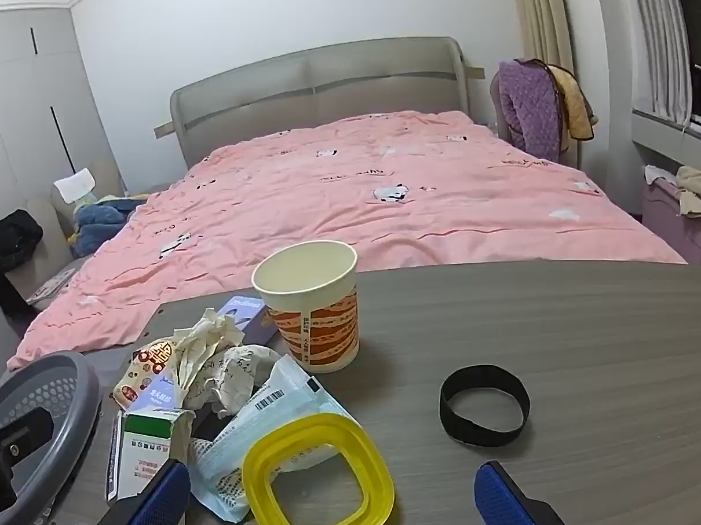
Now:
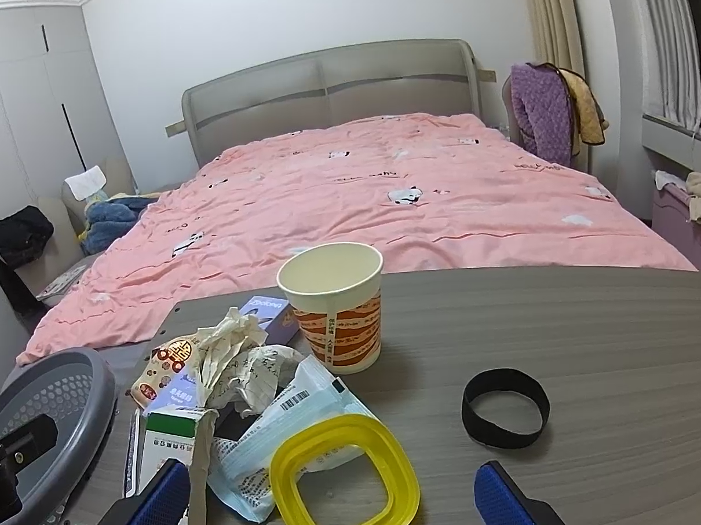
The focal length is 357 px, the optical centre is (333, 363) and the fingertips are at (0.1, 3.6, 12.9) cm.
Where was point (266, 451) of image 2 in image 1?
[241, 452]
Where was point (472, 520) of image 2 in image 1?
[450, 520]
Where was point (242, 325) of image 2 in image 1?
[218, 326]
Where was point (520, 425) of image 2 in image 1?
[500, 422]
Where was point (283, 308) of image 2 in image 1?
[261, 308]
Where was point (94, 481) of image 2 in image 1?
[78, 483]
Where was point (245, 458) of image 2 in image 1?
[220, 458]
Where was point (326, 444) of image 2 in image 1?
[300, 443]
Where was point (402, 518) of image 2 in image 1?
[377, 518]
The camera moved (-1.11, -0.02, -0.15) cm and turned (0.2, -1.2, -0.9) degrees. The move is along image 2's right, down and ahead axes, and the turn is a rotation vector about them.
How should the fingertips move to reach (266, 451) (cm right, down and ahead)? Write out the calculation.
In image 1: (241, 452)
Lens distortion: too large to triangulate
Estimated depth: about 19.7 cm
Right of the camera: about -3.8 cm
Down from the camera: about 5.1 cm
From the fingertips = (right, down, depth) - fingertips = (-3.8, 5.1, 19.7) - (0.1, 3.6, 12.9) = (-3.9, 1.5, 6.8) cm
Between the fingers? no
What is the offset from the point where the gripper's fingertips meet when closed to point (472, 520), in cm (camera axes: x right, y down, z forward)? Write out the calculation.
In image 1: (450, 520)
Lens distortion: too large to triangulate
Estimated depth: about 17.2 cm
Right of the camera: about 7.7 cm
Down from the camera: about 8.6 cm
From the fingertips = (right, down, depth) - fingertips = (7.7, 8.6, 17.2) - (0.1, 3.6, 12.9) = (7.6, 5.0, 4.3) cm
Between the fingers? no
